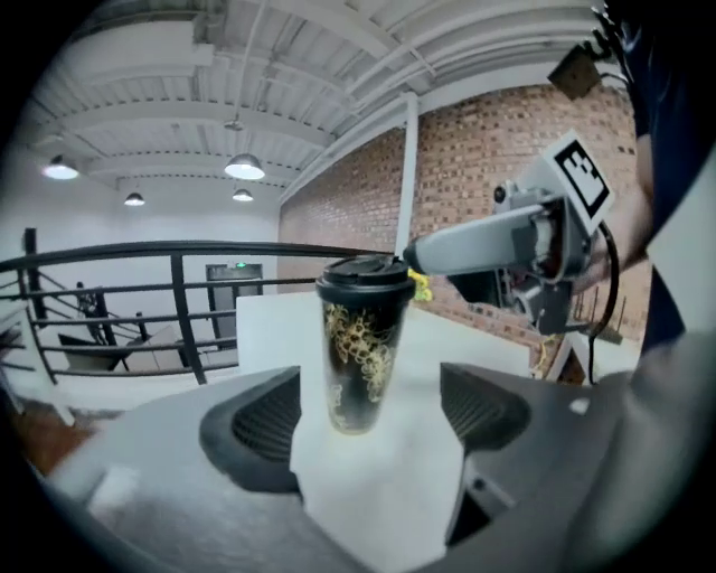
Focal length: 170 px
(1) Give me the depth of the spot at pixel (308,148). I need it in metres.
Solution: 2.56 m
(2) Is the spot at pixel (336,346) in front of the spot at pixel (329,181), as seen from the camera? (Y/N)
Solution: Y
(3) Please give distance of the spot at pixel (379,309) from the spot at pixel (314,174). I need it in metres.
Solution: 3.39 m
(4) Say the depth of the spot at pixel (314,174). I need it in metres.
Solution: 2.69 m
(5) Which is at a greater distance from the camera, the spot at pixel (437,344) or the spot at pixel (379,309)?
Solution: the spot at pixel (437,344)
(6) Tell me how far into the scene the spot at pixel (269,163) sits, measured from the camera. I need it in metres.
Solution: 3.06 m
